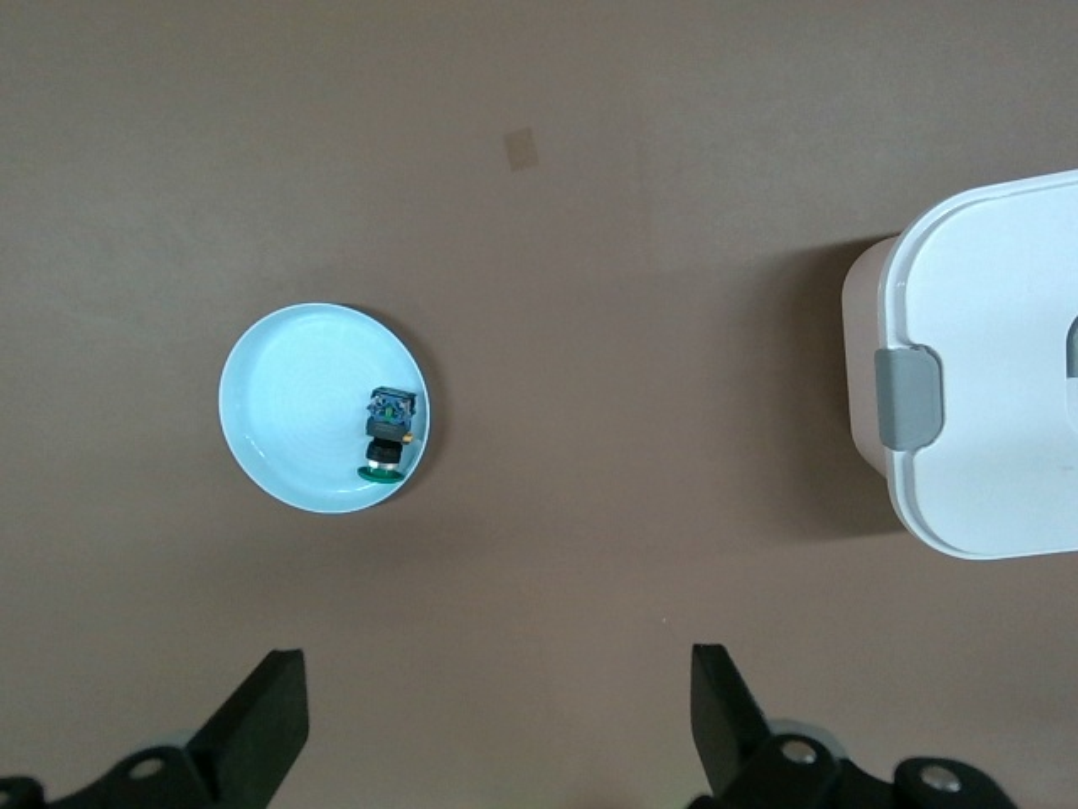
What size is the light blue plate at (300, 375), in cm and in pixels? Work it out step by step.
Real size ≈ 18.4 cm
Opposite edges: (324, 304), (324, 513)
Size in pixels = 513 - 304 = 209 px
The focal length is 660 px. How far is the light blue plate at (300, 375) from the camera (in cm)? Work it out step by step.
Distance from the camera = focal length * real size / size in pixels = 660 * 18.4 / 209 = 58.1 cm
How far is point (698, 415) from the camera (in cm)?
56.4
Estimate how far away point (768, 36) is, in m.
0.503
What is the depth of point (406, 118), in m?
0.528
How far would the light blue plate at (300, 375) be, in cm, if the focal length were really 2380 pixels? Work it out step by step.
Distance from the camera = focal length * real size / size in pixels = 2380 * 18.4 / 209 = 209.5 cm
